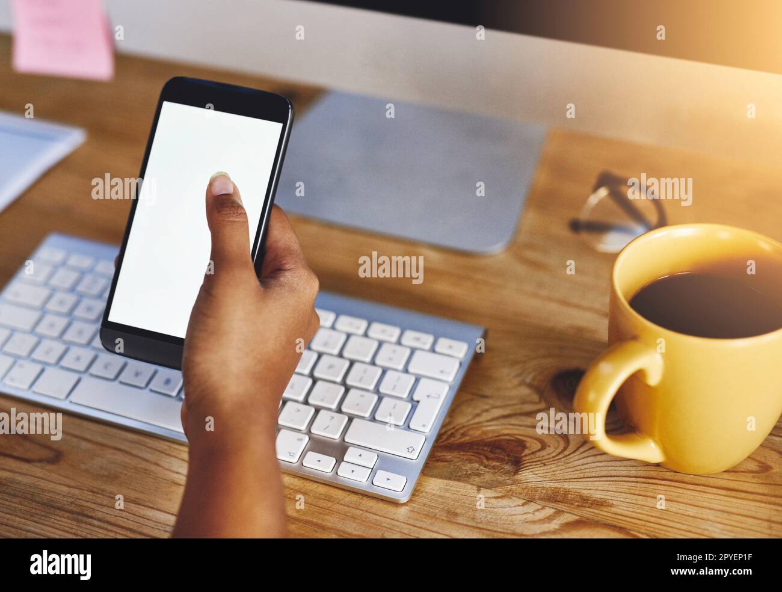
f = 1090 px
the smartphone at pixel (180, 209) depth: 0.566 metres
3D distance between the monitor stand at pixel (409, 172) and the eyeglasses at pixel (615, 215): 0.133 metres
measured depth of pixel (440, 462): 0.543 metres
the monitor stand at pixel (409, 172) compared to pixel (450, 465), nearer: Pixel (450, 465)
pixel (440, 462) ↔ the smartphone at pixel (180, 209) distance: 0.186 metres
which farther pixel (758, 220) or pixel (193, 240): Pixel (758, 220)
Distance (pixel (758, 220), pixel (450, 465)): 0.271 metres
